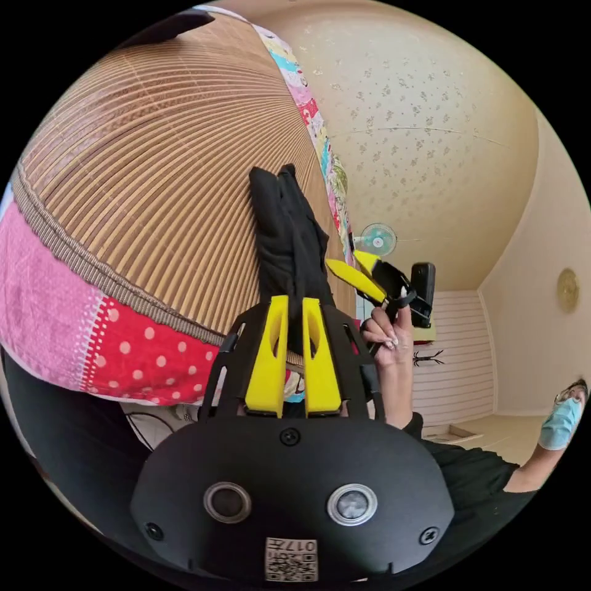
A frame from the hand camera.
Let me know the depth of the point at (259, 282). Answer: 22 centimetres.
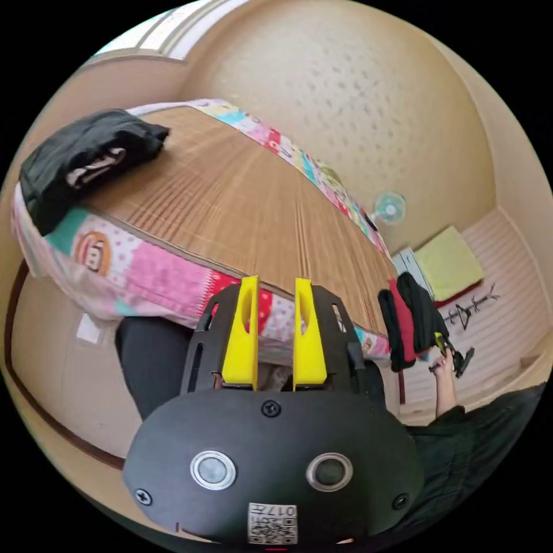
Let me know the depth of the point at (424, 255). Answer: 190 centimetres.
